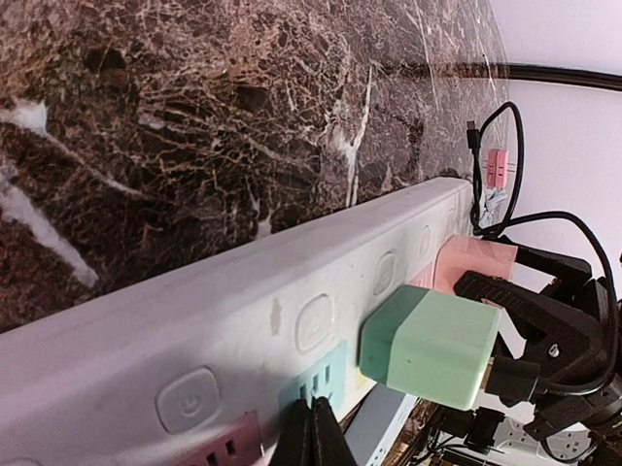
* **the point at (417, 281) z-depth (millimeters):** 153
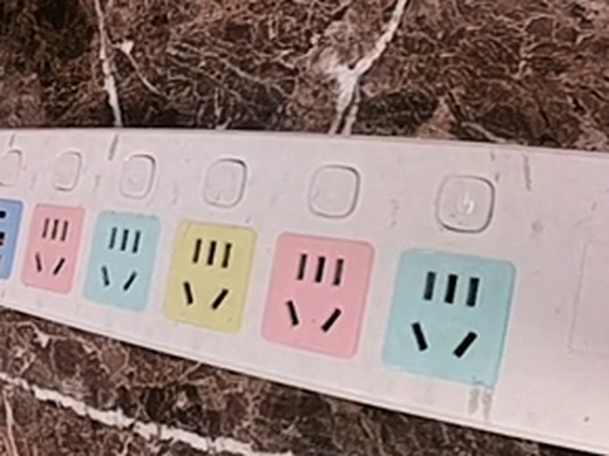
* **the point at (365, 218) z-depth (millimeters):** 208
